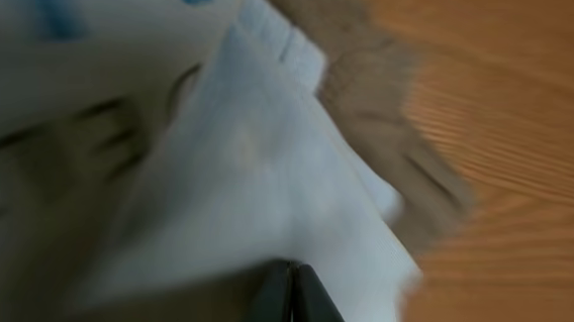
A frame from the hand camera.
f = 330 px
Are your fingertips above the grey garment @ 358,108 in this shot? no
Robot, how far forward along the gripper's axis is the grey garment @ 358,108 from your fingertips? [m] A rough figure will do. 0.15 metres
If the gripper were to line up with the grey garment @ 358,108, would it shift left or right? right
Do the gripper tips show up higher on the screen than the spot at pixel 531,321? yes
